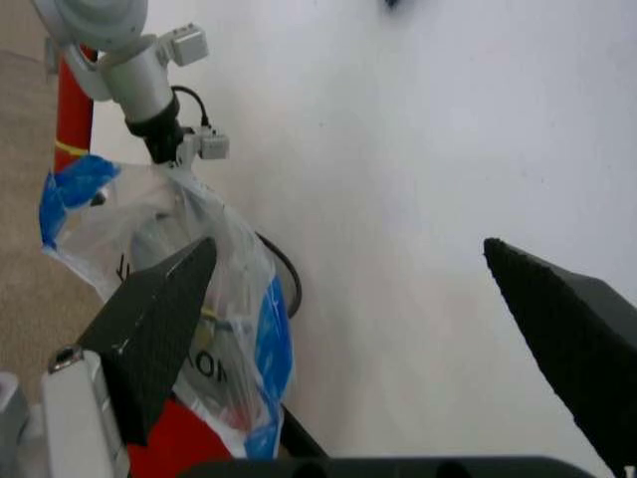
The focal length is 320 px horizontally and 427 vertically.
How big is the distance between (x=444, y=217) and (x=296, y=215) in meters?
0.241

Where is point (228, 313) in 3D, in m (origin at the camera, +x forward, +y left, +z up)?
(0.349, 0.094, -0.058)

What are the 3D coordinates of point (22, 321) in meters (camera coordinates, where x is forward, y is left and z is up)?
(0.587, 0.538, -0.109)

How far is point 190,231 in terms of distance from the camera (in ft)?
1.184

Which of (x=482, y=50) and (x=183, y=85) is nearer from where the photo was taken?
(x=482, y=50)

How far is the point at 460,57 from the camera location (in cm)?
40.3

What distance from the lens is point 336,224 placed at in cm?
51.2

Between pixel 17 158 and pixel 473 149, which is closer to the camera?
pixel 473 149

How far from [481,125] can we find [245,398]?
14.53 inches

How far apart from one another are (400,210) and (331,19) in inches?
9.62

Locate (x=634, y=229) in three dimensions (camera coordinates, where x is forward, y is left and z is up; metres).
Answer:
(0.329, -0.328, 0.009)

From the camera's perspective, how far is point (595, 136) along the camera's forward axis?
340 mm

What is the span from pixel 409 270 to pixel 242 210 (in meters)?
0.330

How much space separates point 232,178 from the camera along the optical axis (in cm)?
63.1

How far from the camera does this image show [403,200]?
454 mm

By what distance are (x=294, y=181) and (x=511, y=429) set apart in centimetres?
40.7

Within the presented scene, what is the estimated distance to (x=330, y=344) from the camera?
532 mm

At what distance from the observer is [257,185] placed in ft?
1.961

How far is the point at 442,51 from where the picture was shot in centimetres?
41.3

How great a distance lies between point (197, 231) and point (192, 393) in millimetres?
136

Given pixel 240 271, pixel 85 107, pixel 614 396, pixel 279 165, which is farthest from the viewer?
pixel 85 107

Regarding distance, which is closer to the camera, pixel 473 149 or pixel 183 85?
pixel 473 149

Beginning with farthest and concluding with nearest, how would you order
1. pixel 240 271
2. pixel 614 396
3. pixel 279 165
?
1. pixel 279 165
2. pixel 240 271
3. pixel 614 396
